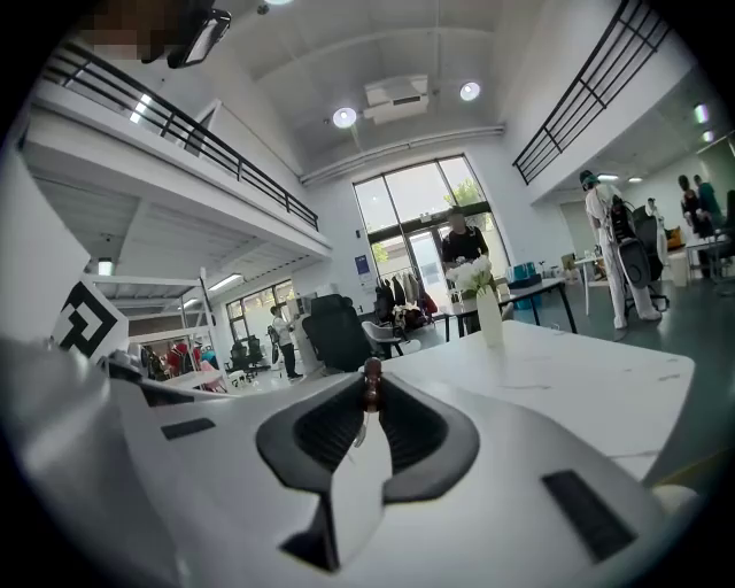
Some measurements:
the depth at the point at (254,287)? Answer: It's about 494.3 cm away.
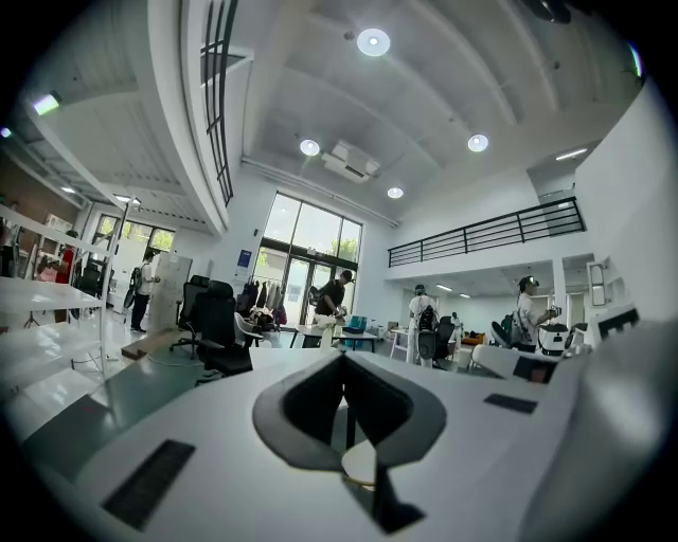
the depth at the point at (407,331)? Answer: It's about 276.6 cm away.
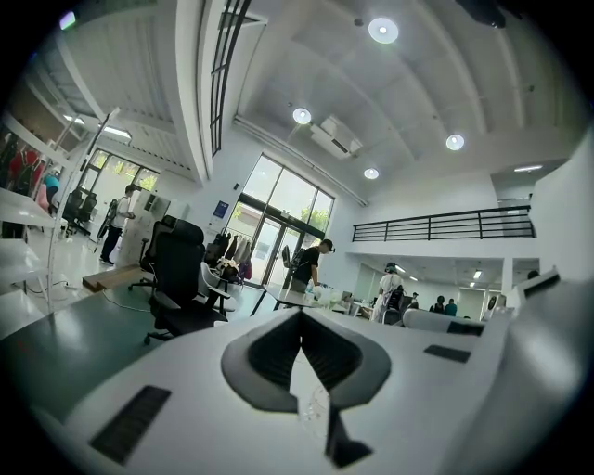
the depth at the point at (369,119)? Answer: It's about 321.4 cm away.
